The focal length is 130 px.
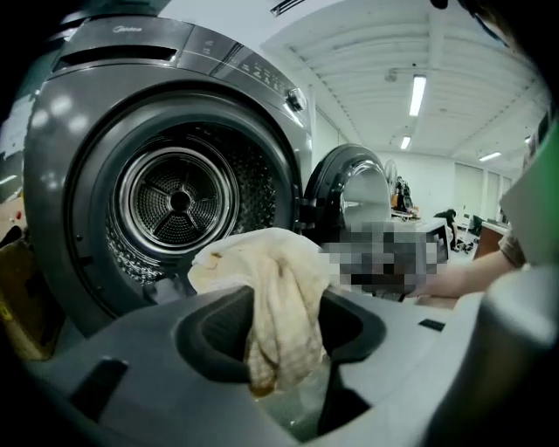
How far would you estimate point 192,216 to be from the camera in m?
0.568

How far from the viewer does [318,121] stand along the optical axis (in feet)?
7.201

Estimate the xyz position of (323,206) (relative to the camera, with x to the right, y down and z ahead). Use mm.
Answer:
(121, -43, 350)

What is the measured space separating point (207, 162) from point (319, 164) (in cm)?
51.8

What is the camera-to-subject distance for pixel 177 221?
516mm

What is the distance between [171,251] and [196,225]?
0.558ft

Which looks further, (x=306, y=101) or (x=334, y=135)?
(x=334, y=135)

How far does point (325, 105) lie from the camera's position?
6.977 feet

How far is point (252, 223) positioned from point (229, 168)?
1.004ft

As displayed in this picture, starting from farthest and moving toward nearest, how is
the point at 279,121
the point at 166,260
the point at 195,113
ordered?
the point at 166,260
the point at 279,121
the point at 195,113

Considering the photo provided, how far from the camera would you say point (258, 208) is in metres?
0.615

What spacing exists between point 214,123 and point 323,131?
303.4 centimetres

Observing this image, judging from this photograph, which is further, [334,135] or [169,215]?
[334,135]

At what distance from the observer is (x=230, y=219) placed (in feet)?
2.273

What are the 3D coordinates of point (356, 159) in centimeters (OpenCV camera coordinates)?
(24.1, -19.7, 35.4)

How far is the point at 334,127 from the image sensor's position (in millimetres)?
2788

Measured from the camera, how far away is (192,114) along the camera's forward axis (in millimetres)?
139

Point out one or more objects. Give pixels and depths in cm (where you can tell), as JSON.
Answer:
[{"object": "cloth", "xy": [262, 263]}, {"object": "drum", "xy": [179, 201], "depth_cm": 50.9}]
